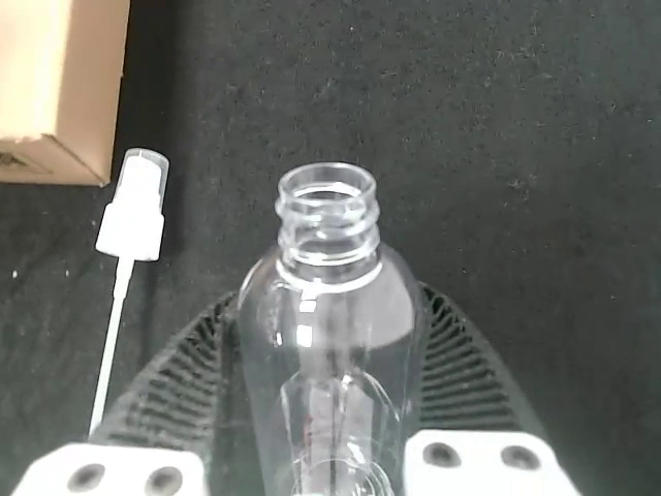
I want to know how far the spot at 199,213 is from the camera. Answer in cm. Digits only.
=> 20.4
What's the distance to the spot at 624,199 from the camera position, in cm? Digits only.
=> 21.3
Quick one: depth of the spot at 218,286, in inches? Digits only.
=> 7.8
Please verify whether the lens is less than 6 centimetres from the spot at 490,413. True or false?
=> false
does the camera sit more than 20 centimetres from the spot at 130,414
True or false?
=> false
